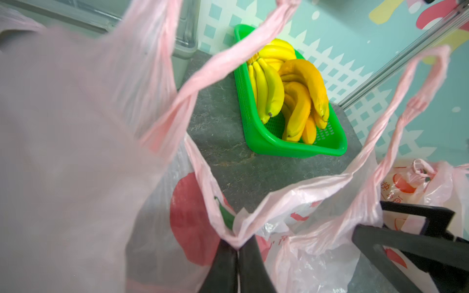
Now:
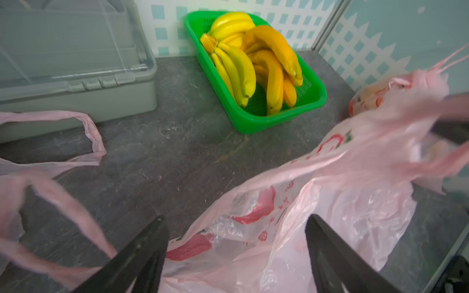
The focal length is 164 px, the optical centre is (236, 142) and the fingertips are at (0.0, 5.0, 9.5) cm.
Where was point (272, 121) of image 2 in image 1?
[286, 147]
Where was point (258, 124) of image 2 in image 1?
[270, 146]
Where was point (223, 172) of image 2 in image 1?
[218, 179]
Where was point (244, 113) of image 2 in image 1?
[262, 127]
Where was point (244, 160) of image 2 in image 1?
[243, 176]
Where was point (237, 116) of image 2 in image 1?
[253, 128]
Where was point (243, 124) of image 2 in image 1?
[256, 139]
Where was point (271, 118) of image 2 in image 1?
[287, 144]
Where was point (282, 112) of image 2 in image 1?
[299, 143]
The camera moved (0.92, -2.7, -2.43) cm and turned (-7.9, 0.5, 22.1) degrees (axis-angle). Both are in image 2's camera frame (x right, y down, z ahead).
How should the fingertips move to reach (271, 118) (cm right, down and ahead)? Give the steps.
In image 1: (287, 144)
Lens distortion: small, but non-square pixels can throw off triangulation
Estimated depth ≈ 30.7 cm
Right of the camera ≈ 6.6 cm
Down from the camera ≈ -4.1 cm
From the fingertips = (right, down, depth) - fingertips = (6.6, -4.1, 30.7) - (0.0, 5.0, 9.5) = (6.6, -9.1, 21.2) cm
Between the fingers? no
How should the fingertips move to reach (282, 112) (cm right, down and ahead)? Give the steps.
In image 1: (299, 143)
Lens distortion: small, but non-square pixels can throw off triangulation
Estimated depth ≈ 32.2 cm
Right of the camera ≈ 8.9 cm
Down from the camera ≈ -5.4 cm
From the fingertips = (right, down, depth) - fingertips = (8.9, -5.4, 32.2) - (0.0, 5.0, 9.5) = (8.9, -10.4, 22.7) cm
Between the fingers? no
